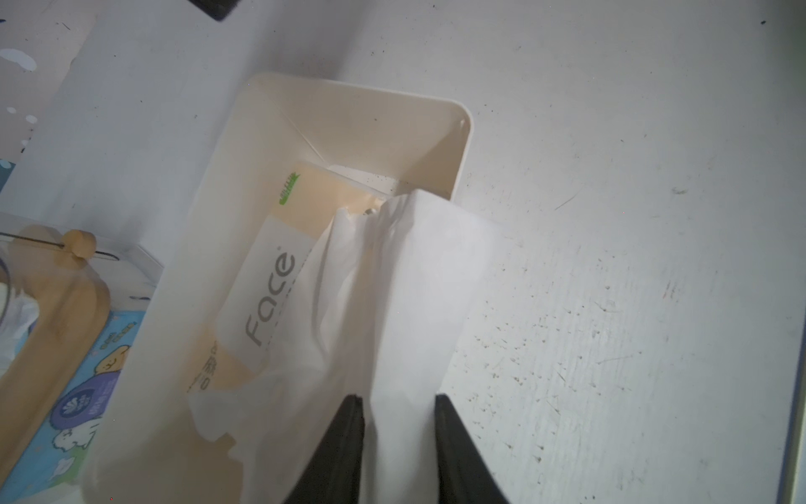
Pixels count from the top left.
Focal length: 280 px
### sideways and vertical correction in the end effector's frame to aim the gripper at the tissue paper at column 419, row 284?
The gripper should go 0.6 centimeters to the right and 3.9 centimeters up.

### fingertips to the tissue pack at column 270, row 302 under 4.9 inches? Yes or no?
yes

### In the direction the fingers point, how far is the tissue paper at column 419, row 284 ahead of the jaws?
Estimated 1.1 centimeters.

